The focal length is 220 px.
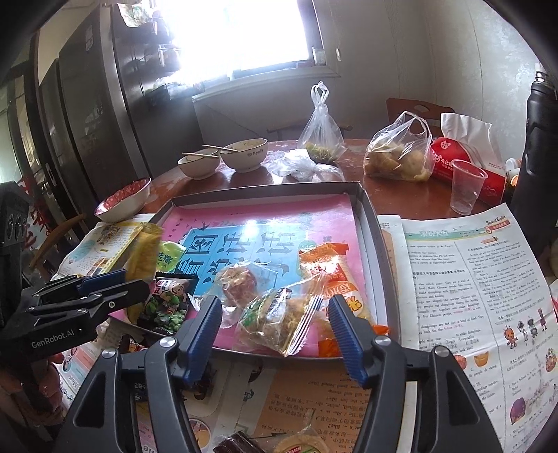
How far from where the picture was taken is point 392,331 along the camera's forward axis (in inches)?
4.79

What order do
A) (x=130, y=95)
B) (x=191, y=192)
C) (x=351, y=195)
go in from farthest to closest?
1. (x=130, y=95)
2. (x=191, y=192)
3. (x=351, y=195)

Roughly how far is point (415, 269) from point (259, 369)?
181 mm

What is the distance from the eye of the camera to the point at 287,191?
0.967 ft

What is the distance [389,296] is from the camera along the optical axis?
0.144 meters

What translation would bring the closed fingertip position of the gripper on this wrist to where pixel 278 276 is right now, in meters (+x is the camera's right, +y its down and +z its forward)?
(0.000, -0.005, 0.075)

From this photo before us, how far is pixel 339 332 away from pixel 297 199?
22.6 centimetres

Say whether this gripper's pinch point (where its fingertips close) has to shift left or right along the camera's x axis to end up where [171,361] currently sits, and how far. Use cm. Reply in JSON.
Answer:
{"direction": "left", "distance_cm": 4.3}

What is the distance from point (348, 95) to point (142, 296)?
1322 mm

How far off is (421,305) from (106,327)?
1.142 ft

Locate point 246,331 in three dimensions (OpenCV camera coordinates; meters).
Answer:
(-0.020, 0.057, 0.130)

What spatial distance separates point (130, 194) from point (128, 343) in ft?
1.632

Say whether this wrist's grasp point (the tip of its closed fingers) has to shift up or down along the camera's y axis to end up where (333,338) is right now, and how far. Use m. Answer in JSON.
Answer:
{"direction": "down", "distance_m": 0.026}

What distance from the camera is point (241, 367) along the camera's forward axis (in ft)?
0.493

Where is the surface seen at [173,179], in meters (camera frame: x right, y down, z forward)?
(-0.303, -0.188, 0.555)

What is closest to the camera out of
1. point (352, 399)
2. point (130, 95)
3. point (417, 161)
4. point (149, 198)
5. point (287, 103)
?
point (352, 399)

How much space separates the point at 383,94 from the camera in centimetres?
90.5

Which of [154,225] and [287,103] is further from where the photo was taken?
[287,103]

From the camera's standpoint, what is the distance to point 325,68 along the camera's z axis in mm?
881

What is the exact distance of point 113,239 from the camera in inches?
13.77

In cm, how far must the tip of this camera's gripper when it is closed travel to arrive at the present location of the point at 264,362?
6.3

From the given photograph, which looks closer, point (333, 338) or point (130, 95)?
point (333, 338)

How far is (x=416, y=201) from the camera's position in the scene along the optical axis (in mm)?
285

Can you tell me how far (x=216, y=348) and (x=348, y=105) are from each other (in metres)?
1.320

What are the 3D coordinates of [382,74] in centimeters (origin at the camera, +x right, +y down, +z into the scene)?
(60.7, -97.4, 82.1)

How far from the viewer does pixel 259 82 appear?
99.7 cm

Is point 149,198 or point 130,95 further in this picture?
point 130,95
